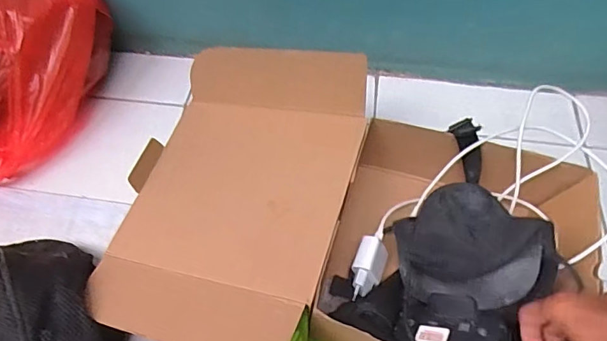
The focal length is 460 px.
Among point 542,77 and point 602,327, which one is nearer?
point 602,327

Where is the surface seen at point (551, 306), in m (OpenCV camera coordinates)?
(0.201, 0.112, 0.385)

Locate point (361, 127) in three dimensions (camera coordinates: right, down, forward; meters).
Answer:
(0.069, -0.051, 0.570)

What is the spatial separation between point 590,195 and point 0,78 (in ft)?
2.488

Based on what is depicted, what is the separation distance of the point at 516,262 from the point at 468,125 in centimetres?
17.5

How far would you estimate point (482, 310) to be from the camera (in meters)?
0.459

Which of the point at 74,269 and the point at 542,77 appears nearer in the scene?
the point at 74,269

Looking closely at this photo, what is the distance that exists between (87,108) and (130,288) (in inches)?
13.63

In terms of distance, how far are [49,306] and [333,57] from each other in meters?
0.414

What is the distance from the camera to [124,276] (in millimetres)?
473

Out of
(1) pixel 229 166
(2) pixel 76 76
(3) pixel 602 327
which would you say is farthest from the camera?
(2) pixel 76 76

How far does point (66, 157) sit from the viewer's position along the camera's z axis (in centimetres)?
65.9

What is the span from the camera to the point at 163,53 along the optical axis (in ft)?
2.682

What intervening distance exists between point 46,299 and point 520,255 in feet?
1.521

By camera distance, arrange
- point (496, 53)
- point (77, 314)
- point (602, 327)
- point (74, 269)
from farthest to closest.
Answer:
point (496, 53) > point (74, 269) > point (77, 314) > point (602, 327)

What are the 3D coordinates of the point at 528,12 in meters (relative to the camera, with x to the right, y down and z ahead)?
(0.322, -0.226, 0.707)

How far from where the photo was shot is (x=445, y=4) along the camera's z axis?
2.351ft

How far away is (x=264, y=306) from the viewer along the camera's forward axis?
44.2cm

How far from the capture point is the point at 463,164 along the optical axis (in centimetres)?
59.0

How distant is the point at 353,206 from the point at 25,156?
1.520 ft

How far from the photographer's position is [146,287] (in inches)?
18.27

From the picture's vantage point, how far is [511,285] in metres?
0.457

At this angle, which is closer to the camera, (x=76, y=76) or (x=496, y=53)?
(x=76, y=76)
